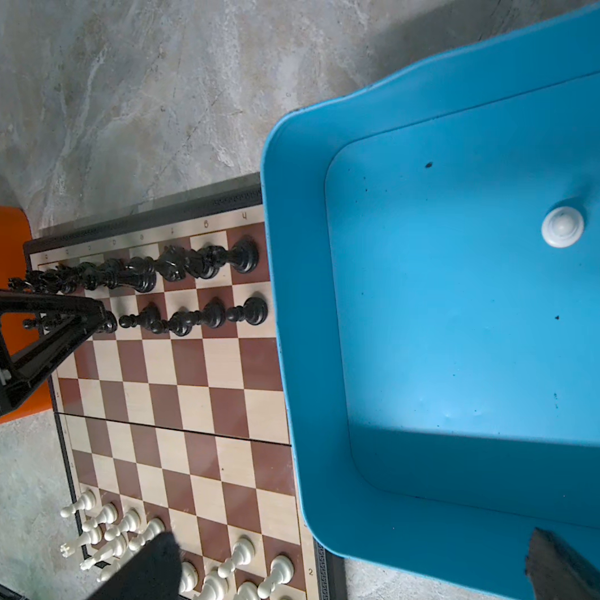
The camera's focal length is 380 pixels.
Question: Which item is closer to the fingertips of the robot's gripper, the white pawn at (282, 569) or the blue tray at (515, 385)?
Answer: The blue tray.

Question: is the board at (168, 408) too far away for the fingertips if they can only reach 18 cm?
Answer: Yep.

